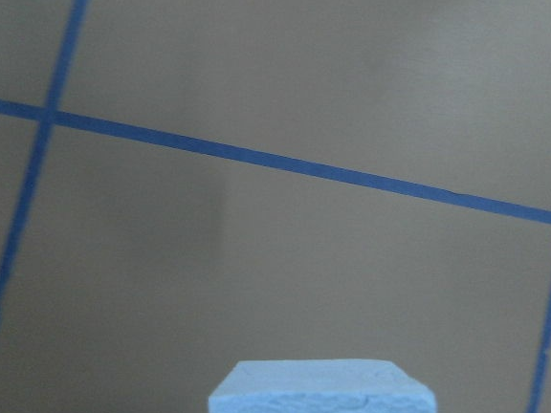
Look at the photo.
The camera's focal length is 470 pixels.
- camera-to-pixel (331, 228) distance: 34.3 centimeters.
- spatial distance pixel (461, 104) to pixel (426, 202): 8.1 centimeters.
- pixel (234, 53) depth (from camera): 34.7 centimeters.
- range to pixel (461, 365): 34.1 centimeters.
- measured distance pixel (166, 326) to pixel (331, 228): 13.5 centimeters.
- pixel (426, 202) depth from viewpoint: 34.5 centimeters.
